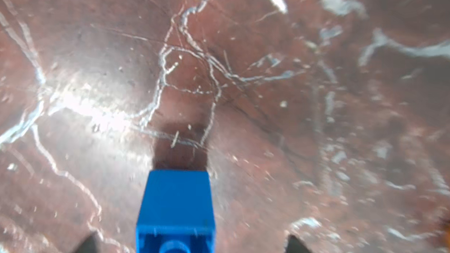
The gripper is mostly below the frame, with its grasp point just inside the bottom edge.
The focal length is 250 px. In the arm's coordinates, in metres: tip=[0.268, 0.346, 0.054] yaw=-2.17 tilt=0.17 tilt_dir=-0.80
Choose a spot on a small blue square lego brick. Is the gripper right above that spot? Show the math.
Small blue square lego brick: pixel (176, 229)
Going straight down, the gripper lands at: (191, 240)
Offset right in the image ≈ -0.006 m
Offset up in the image ≈ 0.005 m
Image right, in the arm's axes = (cos(yaw), sin(yaw)) = (cos(-2.17), sin(-2.17)) = (-0.564, -0.826)
Image up, in the arm's axes = (-sin(yaw), cos(yaw)) = (0.826, -0.564)
Move = offset right × image right + offset up × image up = -0.006 × (-0.564, -0.826) + 0.005 × (0.826, -0.564) = (0.008, 0.002) m
Target = tip + move = (0.268, 0.346) + (0.008, 0.002) = (0.276, 0.348) m
Length of the move = √(0.008² + 0.002²) = 0.008 m
Lined up (within 0.02 m)? 0.008 < 0.02, so yes
